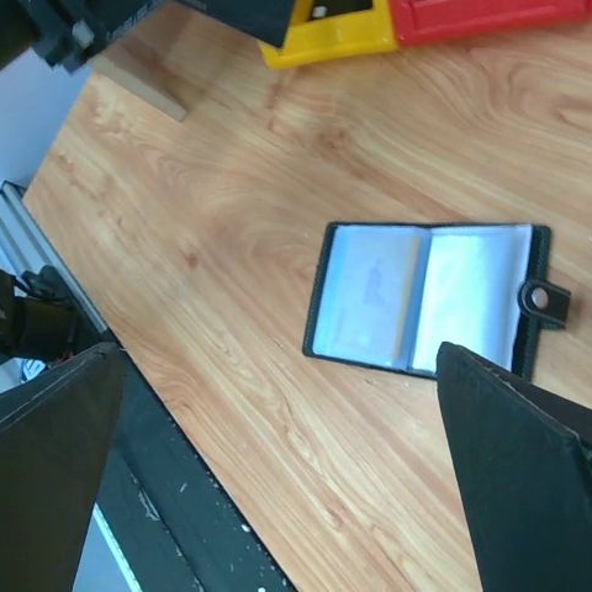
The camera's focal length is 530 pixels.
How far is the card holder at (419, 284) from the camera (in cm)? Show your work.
True size: about 17.1 cm
Edge pixels: (312, 297), (569, 303)
Size in pixels = sqrt((569 - 312)^2 + (303 - 297)^2) = 257 px
Distance from the camera = focal length * true size / size in pixels = 530 * 17.1 / 257 = 35.3 cm
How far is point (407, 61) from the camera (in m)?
0.401
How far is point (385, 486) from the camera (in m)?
0.343
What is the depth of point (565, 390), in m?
0.294
